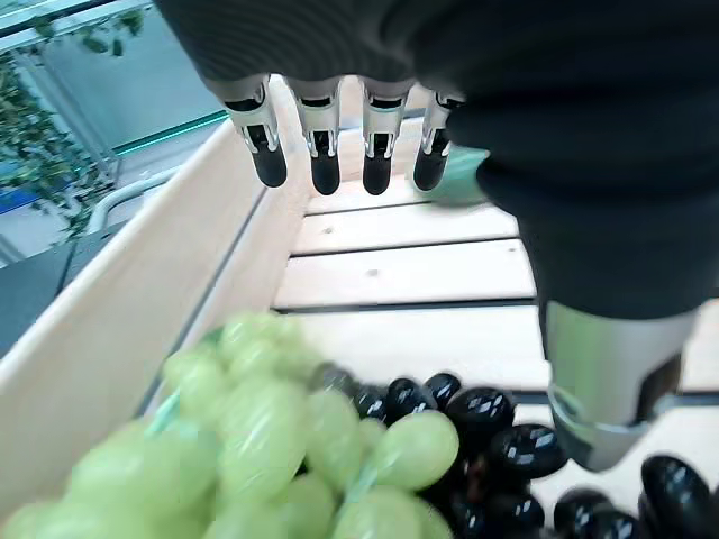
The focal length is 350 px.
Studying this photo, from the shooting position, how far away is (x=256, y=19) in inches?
2.49

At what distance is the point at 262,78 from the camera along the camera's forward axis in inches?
4.14

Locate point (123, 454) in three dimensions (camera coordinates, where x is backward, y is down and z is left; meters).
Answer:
(-0.092, 0.043, 0.064)

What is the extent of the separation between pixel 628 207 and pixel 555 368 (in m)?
0.041

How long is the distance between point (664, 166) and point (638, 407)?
0.167 feet

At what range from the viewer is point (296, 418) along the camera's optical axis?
10.9cm

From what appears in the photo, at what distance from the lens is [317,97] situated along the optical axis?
133 mm

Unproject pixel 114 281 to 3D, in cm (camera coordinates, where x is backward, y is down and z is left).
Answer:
(-15.5, -0.4, 11.1)

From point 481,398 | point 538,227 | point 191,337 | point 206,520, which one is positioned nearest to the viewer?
point 538,227

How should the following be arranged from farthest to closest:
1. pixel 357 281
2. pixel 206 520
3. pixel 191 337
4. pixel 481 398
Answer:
pixel 357 281
pixel 191 337
pixel 481 398
pixel 206 520

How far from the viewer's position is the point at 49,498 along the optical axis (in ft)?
0.385

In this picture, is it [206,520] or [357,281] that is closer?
[206,520]

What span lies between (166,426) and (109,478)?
0.020 m

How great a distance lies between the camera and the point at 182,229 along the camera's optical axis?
20.5cm

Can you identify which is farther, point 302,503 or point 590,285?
point 302,503

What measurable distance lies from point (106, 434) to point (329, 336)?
14.1 centimetres

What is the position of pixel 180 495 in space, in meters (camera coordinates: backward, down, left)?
(-0.091, 0.053, 0.048)

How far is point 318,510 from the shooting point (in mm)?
99

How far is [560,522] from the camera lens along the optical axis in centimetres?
11.6

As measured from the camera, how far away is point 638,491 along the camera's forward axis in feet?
0.494

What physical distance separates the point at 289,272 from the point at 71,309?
0.626ft

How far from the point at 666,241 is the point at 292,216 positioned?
327mm

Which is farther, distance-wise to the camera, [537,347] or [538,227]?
[537,347]
